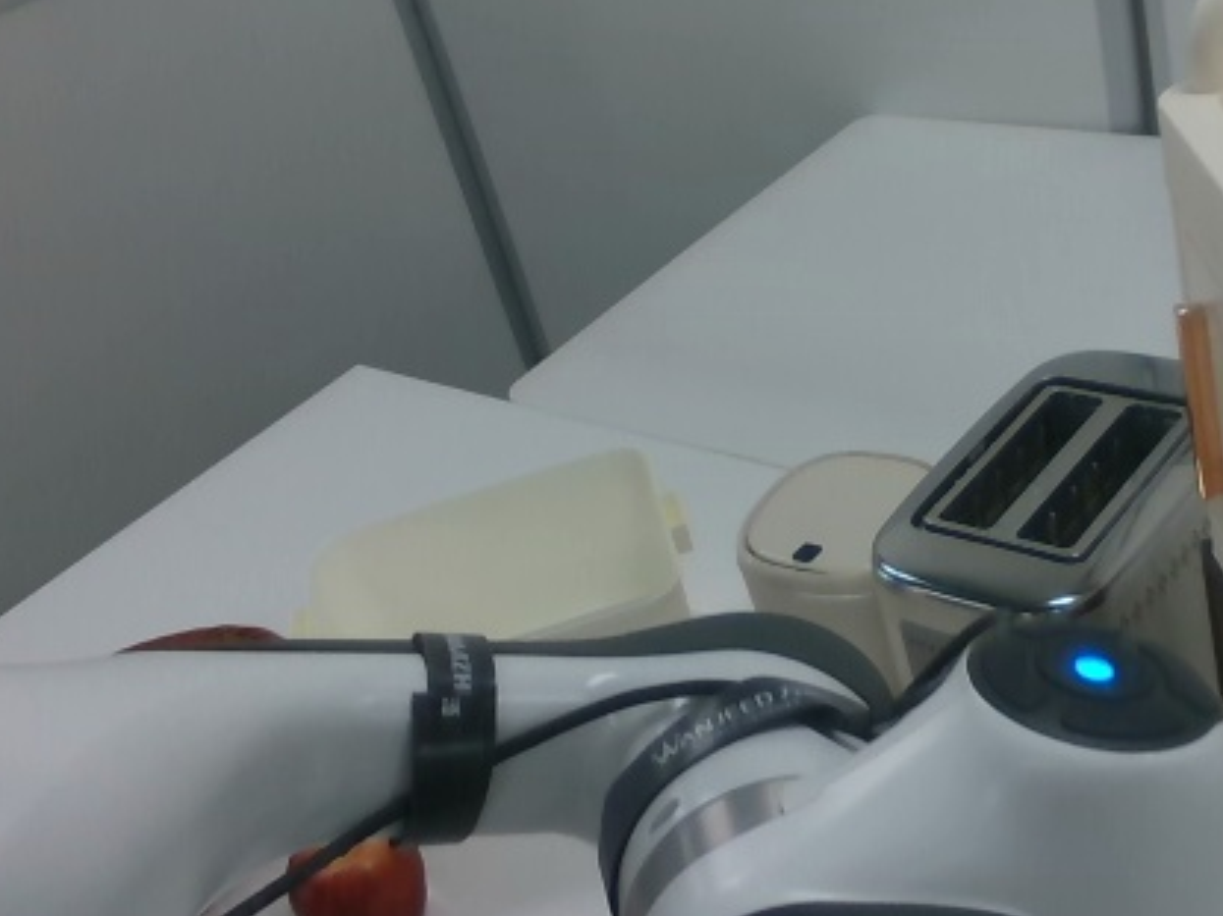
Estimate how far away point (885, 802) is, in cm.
46.8
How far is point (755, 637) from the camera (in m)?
0.566
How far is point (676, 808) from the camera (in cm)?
50.3
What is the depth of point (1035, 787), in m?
0.456
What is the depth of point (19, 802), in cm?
41.3
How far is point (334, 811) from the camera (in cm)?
53.0
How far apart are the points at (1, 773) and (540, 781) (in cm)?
17.4
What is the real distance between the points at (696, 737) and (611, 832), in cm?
4.2
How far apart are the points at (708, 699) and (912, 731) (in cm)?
8.2
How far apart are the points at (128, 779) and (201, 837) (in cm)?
3.8
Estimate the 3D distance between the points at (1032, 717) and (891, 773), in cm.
4.1
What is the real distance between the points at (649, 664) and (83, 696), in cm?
17.1
